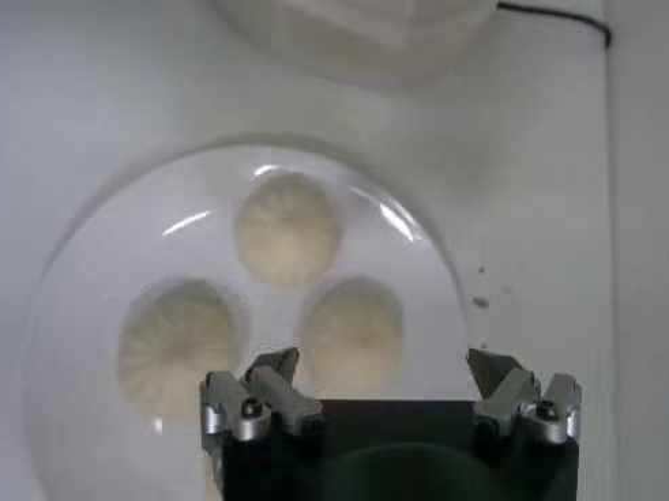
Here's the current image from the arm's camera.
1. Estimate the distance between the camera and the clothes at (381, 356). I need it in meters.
No clothes in view, so I can't say.
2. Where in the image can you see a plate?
(379, 245)
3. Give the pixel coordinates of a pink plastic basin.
I can't see the pink plastic basin here.
